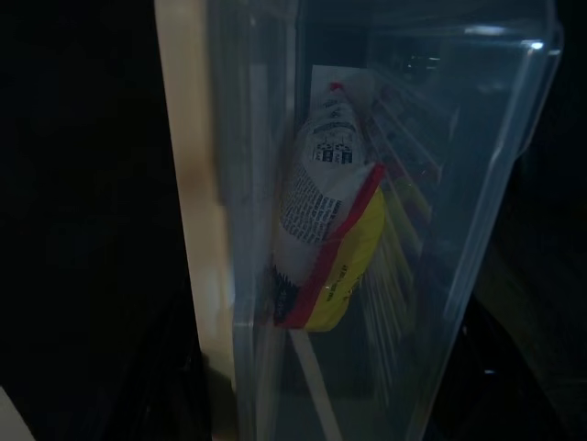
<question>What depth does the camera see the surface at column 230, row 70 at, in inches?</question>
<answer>It's 3.3in away.</answer>
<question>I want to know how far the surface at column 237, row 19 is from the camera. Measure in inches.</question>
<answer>I'd say 3.5in.</answer>
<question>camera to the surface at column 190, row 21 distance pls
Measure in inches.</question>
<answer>Close to 1.7in.</answer>
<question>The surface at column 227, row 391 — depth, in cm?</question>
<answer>Depth: 7.7cm.</answer>
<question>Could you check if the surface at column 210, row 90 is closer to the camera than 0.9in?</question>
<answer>no</answer>
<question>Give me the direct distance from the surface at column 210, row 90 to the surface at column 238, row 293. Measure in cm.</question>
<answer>It comes to 3.9cm.</answer>
